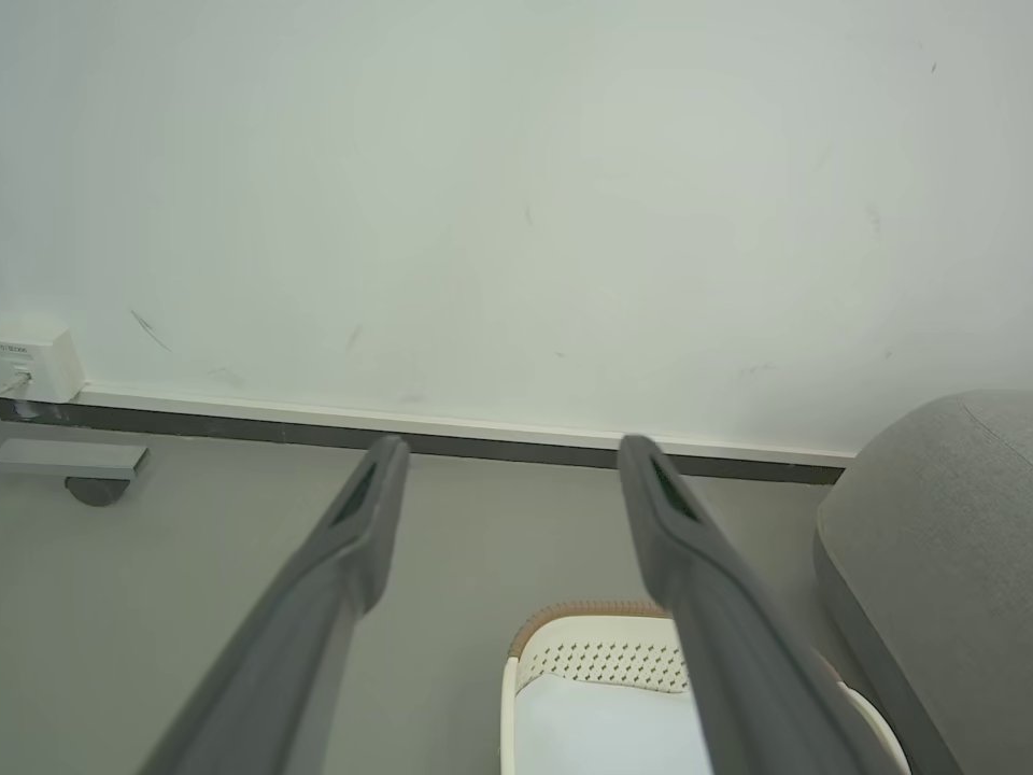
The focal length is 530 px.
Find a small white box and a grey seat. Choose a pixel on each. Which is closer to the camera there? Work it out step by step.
Small white box: at (33, 353), depth ≈ 63.5 cm
Grey seat: at (1004, 520), depth ≈ 43.5 cm
Comparison: 43.5 < 63.5
Closer to the camera: grey seat
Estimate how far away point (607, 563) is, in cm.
70.0
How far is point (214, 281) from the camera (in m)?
0.645
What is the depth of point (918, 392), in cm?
79.8
